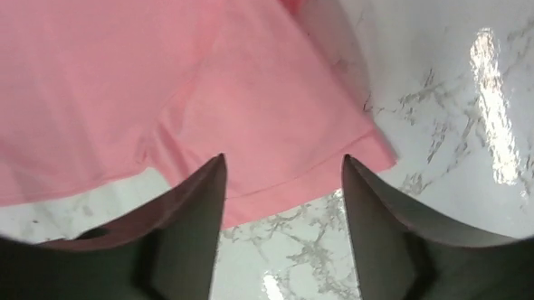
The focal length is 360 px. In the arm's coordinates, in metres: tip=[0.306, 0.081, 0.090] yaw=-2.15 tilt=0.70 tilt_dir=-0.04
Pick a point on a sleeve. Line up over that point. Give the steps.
Sleeve: at (271, 124)
Where the gripper would land: (334, 117)
Gap right in the image ≈ -0.043 m
Gap up in the image ≈ -0.009 m
Image right, in the arm's axes = (cos(yaw), sin(yaw)) = (cos(-2.15), sin(-2.15)) = (-0.547, -0.837)
Image up, in the arm's axes = (-sin(yaw), cos(yaw)) = (0.837, -0.547)
Move = gap right × image right + gap up × image up = -0.043 × (-0.547, -0.837) + (-0.009) × (0.837, -0.547) = (0.016, 0.041) m
New position = tip + move = (0.306, 0.081) + (0.016, 0.041) = (0.322, 0.122) m
Length of the move = √(0.016² + 0.041²) = 0.044 m
Lined up to begin with (within 0.02 m)? 0.044 ≥ 0.02, so no
